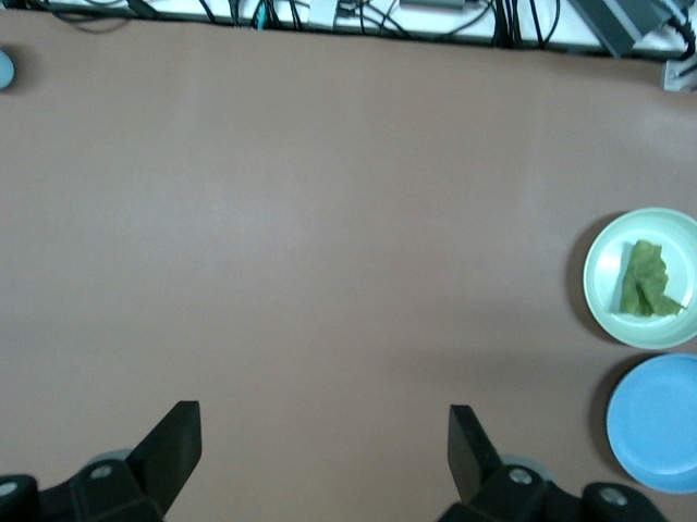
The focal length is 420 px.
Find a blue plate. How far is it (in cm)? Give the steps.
Location: (651, 410)
Opposite edges: (651, 359), (651, 486)
Apparent size = 486 − 359 = 127 px
Real size ≈ 18.5 cm
Depth = focal length × real size / apparent size = 420 × 18.5 / 127 = 61.2 cm
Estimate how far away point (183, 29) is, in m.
0.62
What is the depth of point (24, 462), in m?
0.62
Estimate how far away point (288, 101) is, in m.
0.62
